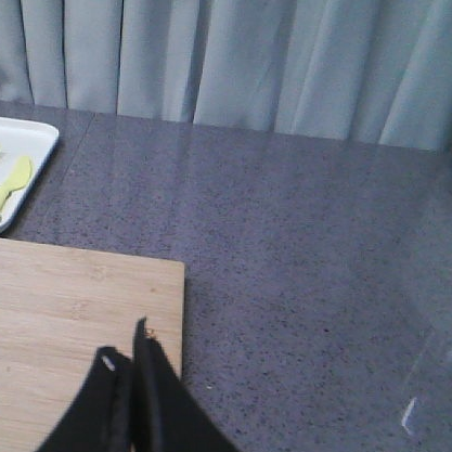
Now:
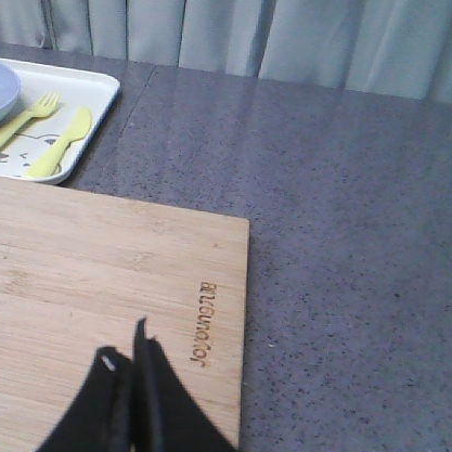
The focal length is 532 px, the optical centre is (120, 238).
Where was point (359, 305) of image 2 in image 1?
[291, 341]
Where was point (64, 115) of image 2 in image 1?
[4, 164]
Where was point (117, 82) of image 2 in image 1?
[57, 131]
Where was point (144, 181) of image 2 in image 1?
[84, 228]
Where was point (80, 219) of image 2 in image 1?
[19, 270]
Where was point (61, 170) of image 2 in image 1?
[1, 220]
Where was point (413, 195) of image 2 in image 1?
[338, 232]
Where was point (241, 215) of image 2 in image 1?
[178, 258]
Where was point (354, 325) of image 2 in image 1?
[287, 362]
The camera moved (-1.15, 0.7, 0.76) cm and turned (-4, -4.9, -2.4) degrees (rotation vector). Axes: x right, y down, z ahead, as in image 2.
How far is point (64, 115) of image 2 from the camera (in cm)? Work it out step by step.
Match in image 1: (4, 164)
Lens distortion: small
With the camera's turn undone = (4, 164) rotated by (4, 4.9, 2.4) degrees = (54, 123)
Disparity in x = 54 - 64 = -10 px
Pixels from centre = 54 - 120 = -66 px
Depth = (focal length · move right - pixels from centre · move ahead) / disparity = (532 · (-1.15) - (-66) · 0.76) / (-10) = (-611.8 - (-50.16)) / (-10) = -561.64 / (-10) = 56.2 cm
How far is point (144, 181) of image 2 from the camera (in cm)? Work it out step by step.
Match in image 1: (84, 228)
Lens distortion: small
With the camera's turn undone = (84, 228) rotated by (4, 4.9, 2.4) degrees = (131, 190)
Disparity in x = 131 - 144 = -13 px
Pixels from centre = 131 - 120 = 11 px
Depth = (focal length · move right - pixels from centre · move ahead) / disparity = (532 · (-1.15) - 11 · 0.76) / (-13) = (-611.8 - 8.36) / (-13) = -620.16 / (-13) = 47.7 cm
